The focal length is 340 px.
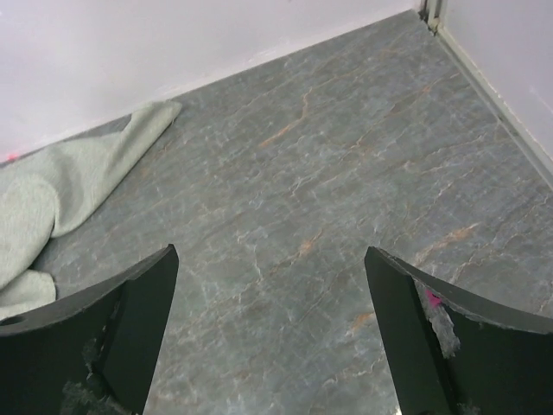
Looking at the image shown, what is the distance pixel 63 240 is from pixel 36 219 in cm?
4.9

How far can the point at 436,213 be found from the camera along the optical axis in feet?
1.224

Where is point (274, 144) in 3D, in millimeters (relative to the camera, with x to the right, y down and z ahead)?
(-1, -89, 475)

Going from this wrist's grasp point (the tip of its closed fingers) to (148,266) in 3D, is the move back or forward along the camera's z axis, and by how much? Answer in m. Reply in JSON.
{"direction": "back", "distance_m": 0.030}

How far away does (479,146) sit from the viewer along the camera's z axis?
0.396 m

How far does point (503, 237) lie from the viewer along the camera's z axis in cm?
34.4

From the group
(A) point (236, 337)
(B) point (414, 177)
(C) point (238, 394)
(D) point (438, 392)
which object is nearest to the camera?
(D) point (438, 392)

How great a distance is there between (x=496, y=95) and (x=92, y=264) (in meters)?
0.578

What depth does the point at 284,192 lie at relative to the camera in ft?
1.425

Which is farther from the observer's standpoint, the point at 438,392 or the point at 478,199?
the point at 478,199

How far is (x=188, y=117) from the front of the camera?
54.5 centimetres

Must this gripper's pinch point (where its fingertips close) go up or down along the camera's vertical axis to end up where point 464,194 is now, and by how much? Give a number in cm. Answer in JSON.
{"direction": "up", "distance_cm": 3.7}

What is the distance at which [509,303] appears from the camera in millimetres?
317

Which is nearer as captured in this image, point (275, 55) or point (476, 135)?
point (476, 135)

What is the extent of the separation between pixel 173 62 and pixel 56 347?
21.79 inches

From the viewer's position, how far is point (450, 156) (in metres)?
0.400

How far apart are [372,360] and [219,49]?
49.0 cm

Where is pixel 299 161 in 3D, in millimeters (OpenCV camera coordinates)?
(33, -63, 451)

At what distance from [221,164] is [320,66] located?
0.220m

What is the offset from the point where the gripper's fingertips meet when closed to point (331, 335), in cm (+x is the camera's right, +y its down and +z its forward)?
(5.9, 10.8, 19.4)

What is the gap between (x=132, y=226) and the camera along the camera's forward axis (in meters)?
0.470

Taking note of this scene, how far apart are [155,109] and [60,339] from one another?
51.6 centimetres

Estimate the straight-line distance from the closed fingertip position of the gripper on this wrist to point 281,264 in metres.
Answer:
0.246

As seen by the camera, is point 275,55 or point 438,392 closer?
point 438,392

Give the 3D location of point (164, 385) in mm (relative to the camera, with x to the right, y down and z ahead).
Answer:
(-119, 190, 361)

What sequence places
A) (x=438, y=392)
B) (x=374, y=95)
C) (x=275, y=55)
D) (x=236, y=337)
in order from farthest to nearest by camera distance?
(x=275, y=55), (x=374, y=95), (x=236, y=337), (x=438, y=392)

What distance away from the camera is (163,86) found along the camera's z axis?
573 millimetres
